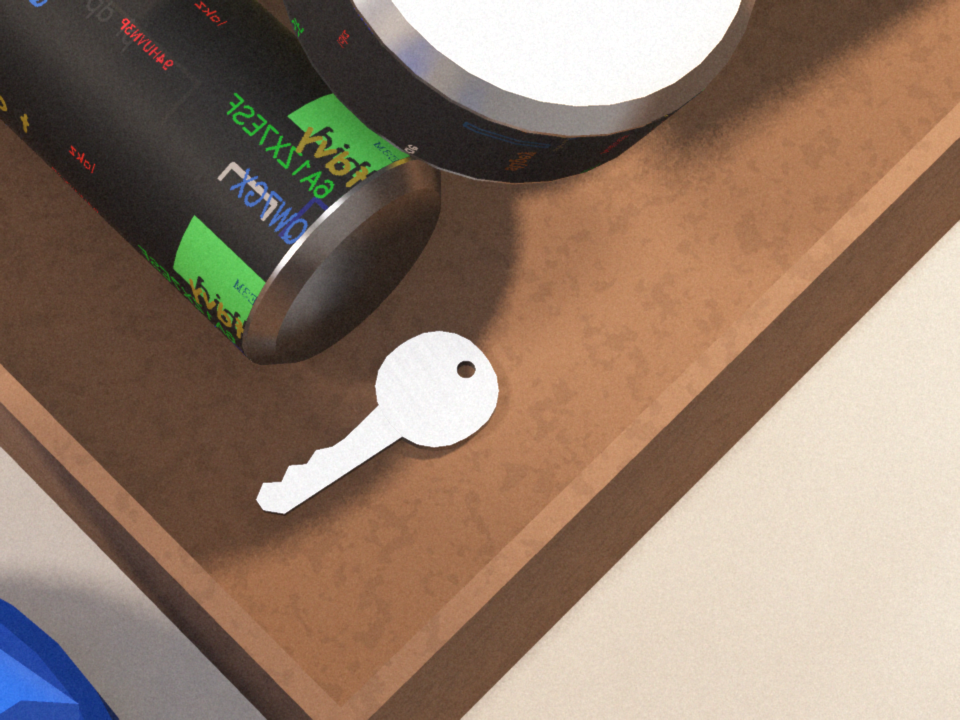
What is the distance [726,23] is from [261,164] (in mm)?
89

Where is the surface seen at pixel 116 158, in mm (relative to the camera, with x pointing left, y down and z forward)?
(69, -38, 401)

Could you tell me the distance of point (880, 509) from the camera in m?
0.426

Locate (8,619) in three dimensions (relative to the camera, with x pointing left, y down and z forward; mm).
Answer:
(86, 47, 383)

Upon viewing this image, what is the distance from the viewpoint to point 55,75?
1.325 feet

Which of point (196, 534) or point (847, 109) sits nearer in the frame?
point (196, 534)

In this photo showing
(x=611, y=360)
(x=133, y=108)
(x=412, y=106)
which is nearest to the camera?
(x=412, y=106)

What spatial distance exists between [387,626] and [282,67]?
11.1 centimetres

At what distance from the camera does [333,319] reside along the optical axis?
16.43 inches

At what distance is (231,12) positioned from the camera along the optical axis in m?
0.407

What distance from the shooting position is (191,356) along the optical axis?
43.4 centimetres

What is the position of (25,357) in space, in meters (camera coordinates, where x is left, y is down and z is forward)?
(0.094, -0.001, 0.433)

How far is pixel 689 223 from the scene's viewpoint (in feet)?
1.459

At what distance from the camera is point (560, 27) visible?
1.190 feet

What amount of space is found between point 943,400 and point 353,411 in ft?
0.399

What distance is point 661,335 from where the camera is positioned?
1.430ft

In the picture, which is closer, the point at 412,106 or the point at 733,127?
the point at 412,106

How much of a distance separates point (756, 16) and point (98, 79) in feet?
0.488

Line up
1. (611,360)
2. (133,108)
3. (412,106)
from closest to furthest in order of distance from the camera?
(412,106), (133,108), (611,360)

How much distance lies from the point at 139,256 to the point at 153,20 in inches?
2.35

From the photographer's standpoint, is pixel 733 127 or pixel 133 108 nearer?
pixel 133 108

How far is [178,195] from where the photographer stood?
0.395 meters

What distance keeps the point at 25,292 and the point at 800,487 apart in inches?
6.50
